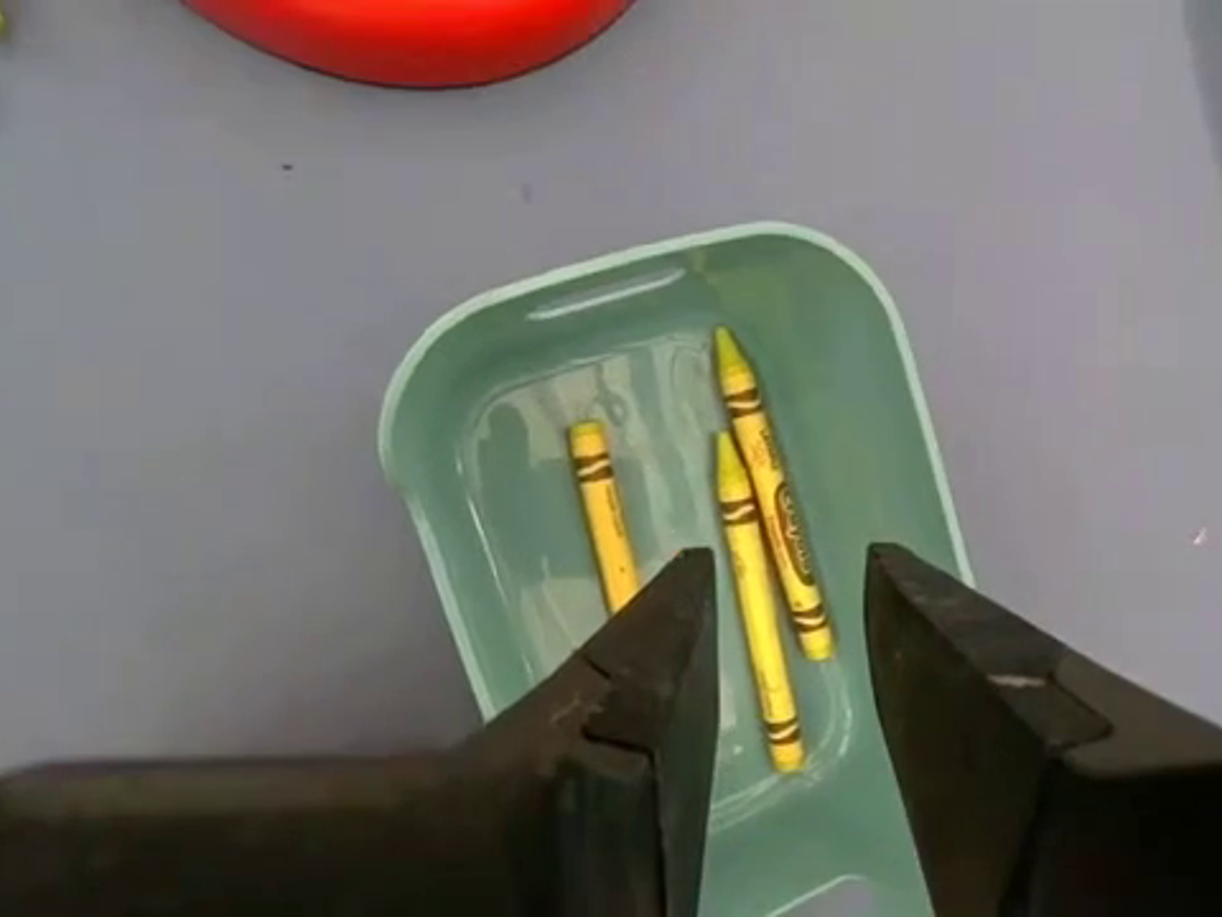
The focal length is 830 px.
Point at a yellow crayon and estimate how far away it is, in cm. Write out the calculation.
Position in the image: (742, 393)
Edge pixels: (722, 330), (823, 659)
Size in the image = sqrt((823 - 722)^2 + (659 - 330)^2) = 344 px
Real size ≈ 8.9 cm
Depth = focal length * real size / size in the image = 830 * 8.9 / 344 = 21.5 cm
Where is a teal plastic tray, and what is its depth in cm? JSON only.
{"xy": [576, 345], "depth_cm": 20.2}
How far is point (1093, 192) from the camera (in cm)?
25.3
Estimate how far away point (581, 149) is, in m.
0.206
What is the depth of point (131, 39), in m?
0.177
